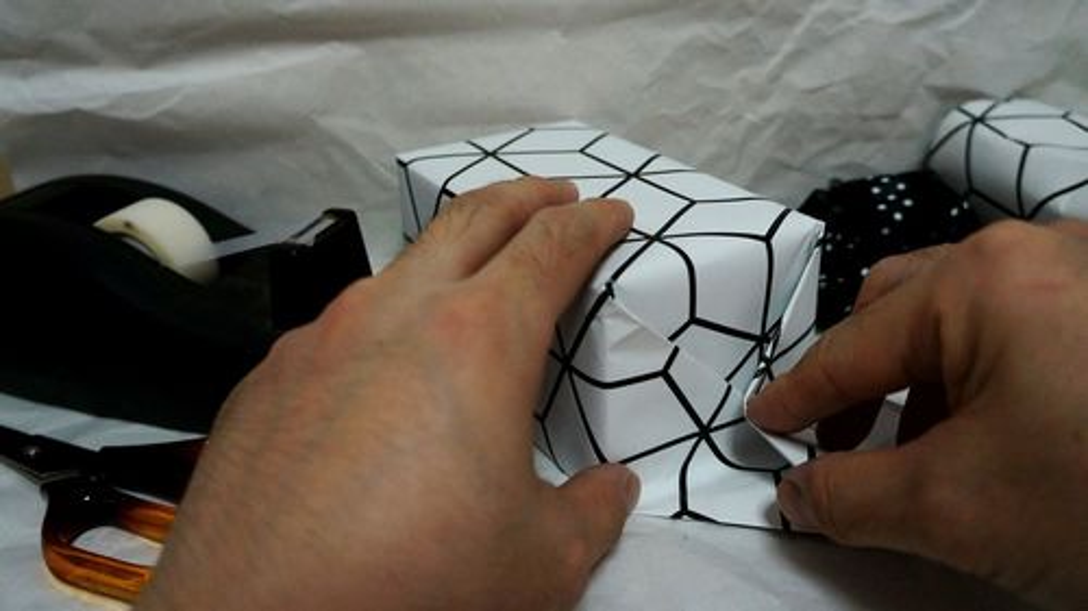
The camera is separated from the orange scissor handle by 447mm.
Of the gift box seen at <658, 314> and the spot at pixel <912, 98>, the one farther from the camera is the spot at pixel <912, 98>.
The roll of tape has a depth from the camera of 534mm.
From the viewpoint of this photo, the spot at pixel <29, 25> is 548mm away.
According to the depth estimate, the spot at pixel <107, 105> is 570mm from the camera.
